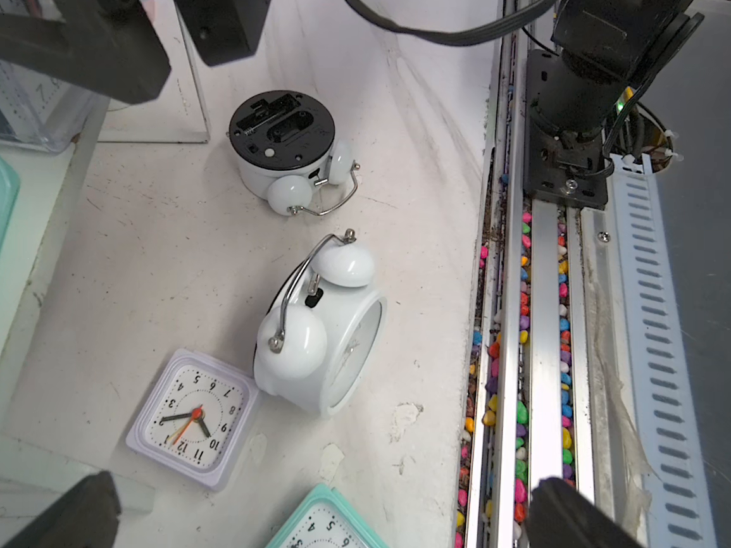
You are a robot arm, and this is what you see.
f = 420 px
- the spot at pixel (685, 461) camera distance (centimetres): 30.4
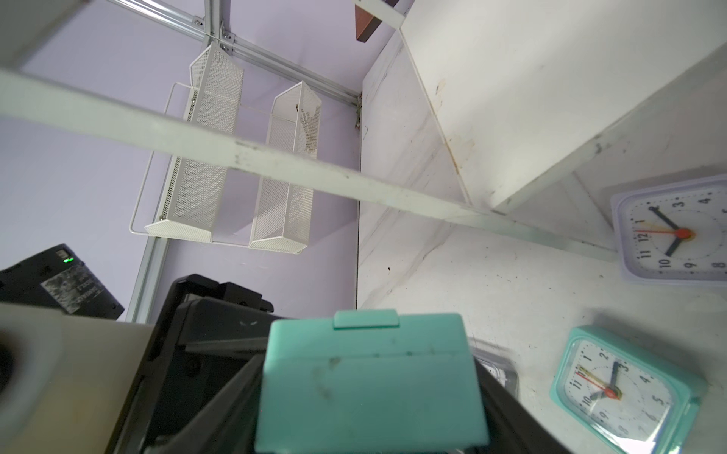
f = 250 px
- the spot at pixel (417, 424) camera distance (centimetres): 6.3
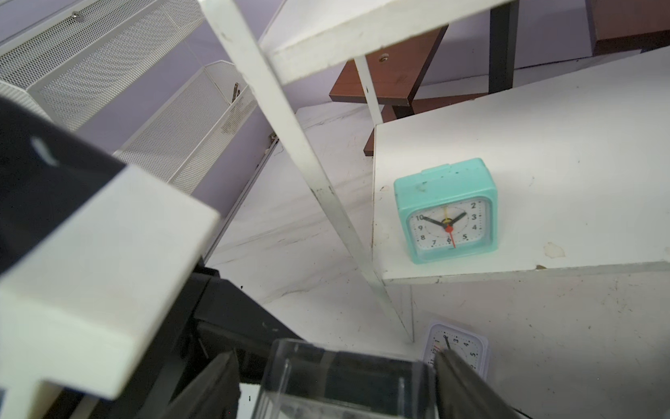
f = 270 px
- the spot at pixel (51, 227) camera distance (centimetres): 4.3
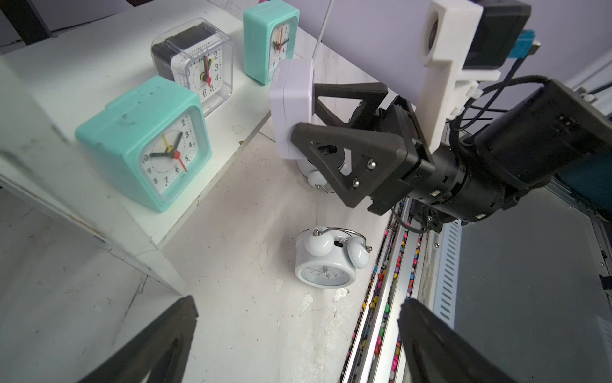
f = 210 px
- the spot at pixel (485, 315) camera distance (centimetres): 38.5
